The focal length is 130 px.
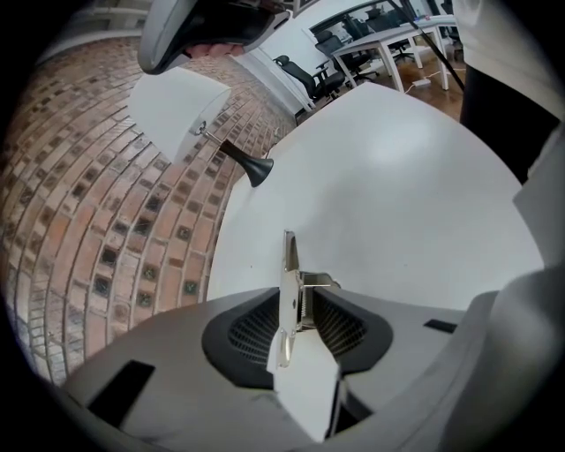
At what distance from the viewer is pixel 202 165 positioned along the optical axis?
46.5 centimetres

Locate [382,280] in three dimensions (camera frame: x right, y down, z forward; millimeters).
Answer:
(81, 49, 95)

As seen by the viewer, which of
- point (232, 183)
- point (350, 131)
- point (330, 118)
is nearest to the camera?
point (350, 131)

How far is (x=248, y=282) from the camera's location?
0.712 ft

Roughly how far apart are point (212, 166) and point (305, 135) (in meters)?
0.43

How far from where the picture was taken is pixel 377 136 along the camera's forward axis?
147mm

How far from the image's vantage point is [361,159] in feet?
0.51

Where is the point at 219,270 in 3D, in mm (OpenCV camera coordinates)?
(-181, 126, 318)

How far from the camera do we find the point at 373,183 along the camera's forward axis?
132mm

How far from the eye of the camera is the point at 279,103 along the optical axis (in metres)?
2.06

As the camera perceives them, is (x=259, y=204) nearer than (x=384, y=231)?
No

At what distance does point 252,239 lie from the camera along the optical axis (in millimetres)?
261

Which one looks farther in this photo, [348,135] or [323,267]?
[348,135]

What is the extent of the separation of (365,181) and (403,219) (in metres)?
0.06

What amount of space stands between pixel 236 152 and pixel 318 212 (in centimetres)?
26.1

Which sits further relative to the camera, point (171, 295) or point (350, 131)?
point (171, 295)

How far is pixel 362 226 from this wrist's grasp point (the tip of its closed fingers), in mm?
86

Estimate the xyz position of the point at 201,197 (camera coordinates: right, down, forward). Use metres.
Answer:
(-0.310, -0.093, 0.426)

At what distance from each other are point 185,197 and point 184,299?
31.7 cm

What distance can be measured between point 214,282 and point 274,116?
1906 mm

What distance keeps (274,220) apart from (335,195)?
11.6 cm

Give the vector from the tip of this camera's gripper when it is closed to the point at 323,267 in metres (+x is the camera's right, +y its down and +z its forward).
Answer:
(0.031, -0.004, 0.028)

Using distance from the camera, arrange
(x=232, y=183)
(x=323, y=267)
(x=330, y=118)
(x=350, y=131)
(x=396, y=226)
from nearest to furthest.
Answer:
1. (x=396, y=226)
2. (x=323, y=267)
3. (x=350, y=131)
4. (x=330, y=118)
5. (x=232, y=183)

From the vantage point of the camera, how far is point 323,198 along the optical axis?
17.6cm

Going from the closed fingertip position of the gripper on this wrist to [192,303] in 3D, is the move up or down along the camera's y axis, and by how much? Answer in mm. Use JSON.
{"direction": "down", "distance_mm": 170}

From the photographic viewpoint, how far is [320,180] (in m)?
0.19

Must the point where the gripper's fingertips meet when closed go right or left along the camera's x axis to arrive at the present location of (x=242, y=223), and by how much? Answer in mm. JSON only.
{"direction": "left", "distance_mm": 122}
